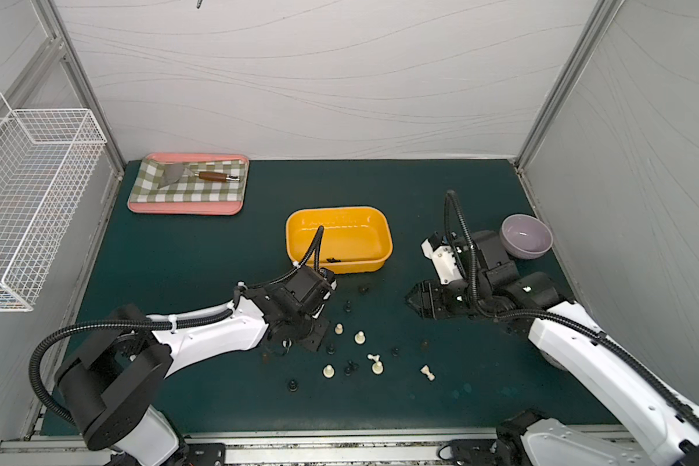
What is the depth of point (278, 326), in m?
0.631
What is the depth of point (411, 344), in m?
0.887
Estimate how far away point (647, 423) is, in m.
0.432
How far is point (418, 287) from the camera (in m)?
0.733
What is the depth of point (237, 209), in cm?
111.5
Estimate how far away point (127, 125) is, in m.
1.152
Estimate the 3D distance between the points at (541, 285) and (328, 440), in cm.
47.8
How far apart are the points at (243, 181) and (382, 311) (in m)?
0.510
